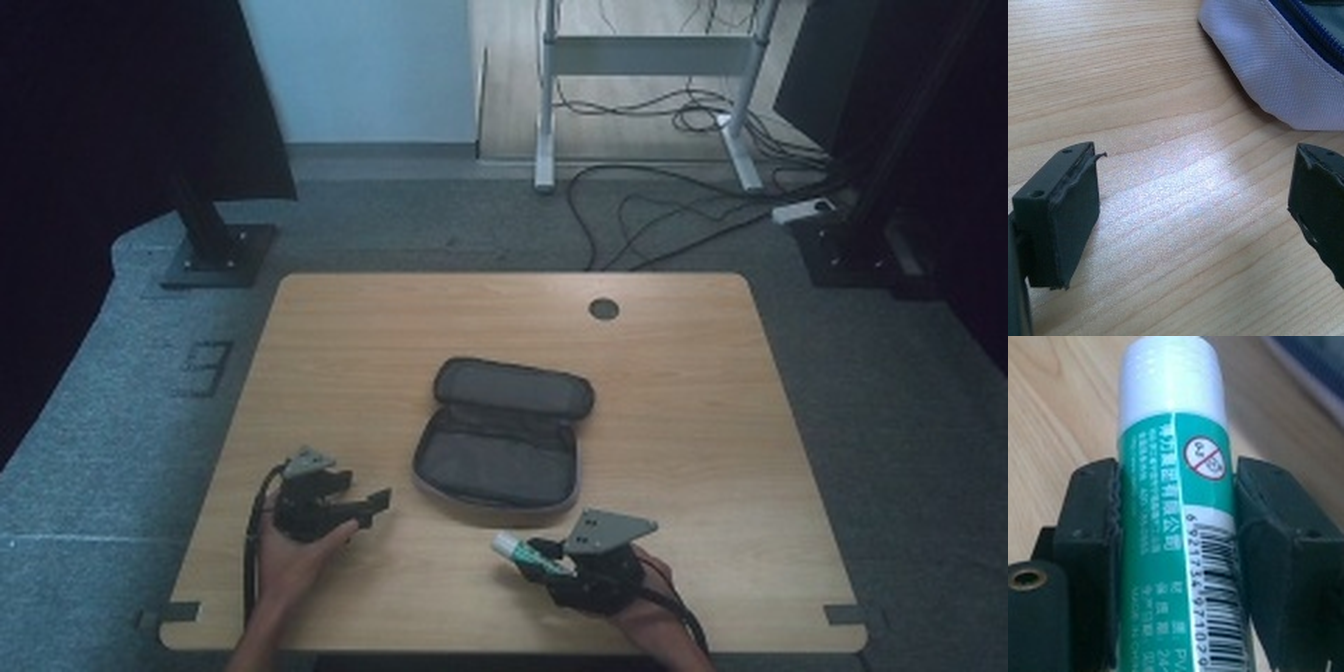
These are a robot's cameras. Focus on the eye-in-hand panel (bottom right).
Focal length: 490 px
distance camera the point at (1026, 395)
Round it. In camera coordinates, the point at (1026, 395) has a depth of 8 in.
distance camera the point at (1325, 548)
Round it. In camera coordinates, the point at (1325, 548) has a depth of 3 in.
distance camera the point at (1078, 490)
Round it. In camera coordinates, the point at (1078, 490) has a depth of 3 in.
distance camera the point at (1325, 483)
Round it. In camera coordinates, the point at (1325, 483) has a depth of 7 in.
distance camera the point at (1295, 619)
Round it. In camera coordinates, the point at (1295, 619) has a depth of 3 in.
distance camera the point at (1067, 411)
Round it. In camera coordinates, the point at (1067, 411) has a depth of 8 in.
